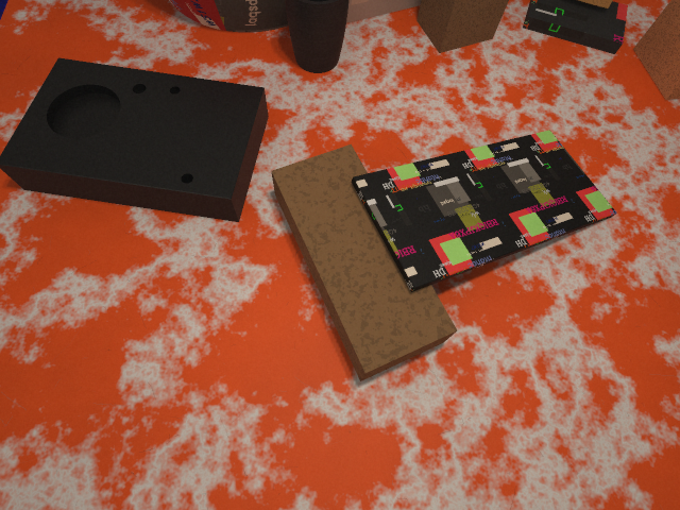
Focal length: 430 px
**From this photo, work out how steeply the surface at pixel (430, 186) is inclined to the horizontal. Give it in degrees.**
10 deg

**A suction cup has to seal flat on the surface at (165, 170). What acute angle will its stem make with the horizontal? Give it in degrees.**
90 deg

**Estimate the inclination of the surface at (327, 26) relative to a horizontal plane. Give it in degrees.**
87 deg

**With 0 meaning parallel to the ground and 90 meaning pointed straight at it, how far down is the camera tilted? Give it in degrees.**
65 deg

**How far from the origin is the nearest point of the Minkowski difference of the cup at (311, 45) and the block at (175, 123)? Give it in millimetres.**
51 millimeters

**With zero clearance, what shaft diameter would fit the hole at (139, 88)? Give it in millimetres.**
9 millimeters

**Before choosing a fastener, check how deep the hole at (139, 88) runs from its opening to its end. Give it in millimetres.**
6 millimeters

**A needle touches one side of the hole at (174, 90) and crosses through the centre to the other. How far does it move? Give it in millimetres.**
7 millimeters

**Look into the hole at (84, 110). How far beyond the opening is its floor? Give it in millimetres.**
8 millimeters

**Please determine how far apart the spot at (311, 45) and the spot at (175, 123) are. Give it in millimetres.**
115 millimeters

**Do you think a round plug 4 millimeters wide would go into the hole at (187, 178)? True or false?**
True

